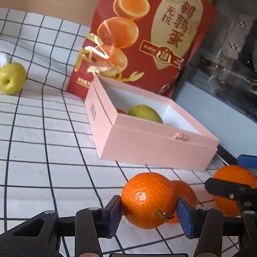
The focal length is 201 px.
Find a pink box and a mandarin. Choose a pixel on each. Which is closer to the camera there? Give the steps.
Pink box: at (149, 140), depth ≈ 27.1 cm
Mandarin: at (147, 200), depth ≈ 12.4 cm
Compare the depths: 12.4 < 27.1
Answer: mandarin
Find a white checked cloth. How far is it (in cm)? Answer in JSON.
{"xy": [0, 146], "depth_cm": 18.8}
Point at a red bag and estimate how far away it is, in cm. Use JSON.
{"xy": [147, 36], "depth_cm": 38.2}
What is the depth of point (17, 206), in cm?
14.1
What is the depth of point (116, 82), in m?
0.399
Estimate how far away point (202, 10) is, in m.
0.393
